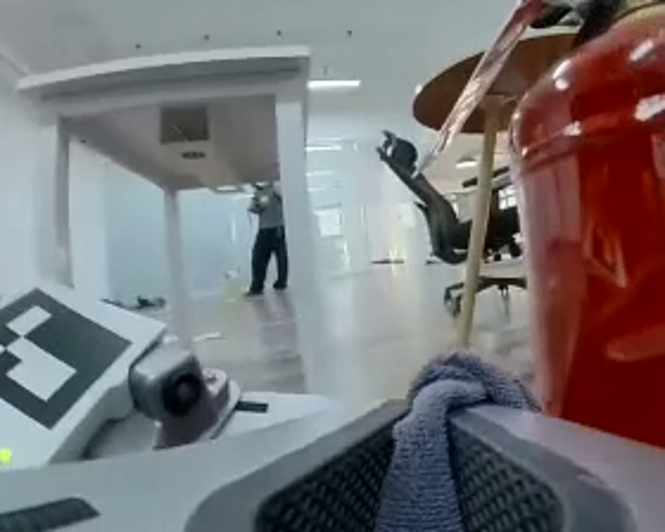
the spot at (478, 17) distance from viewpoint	3.309 m.
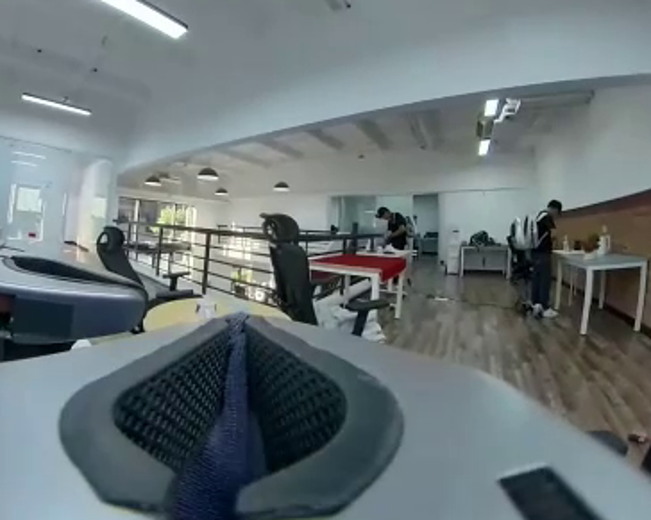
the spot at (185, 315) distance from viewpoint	0.988 m.
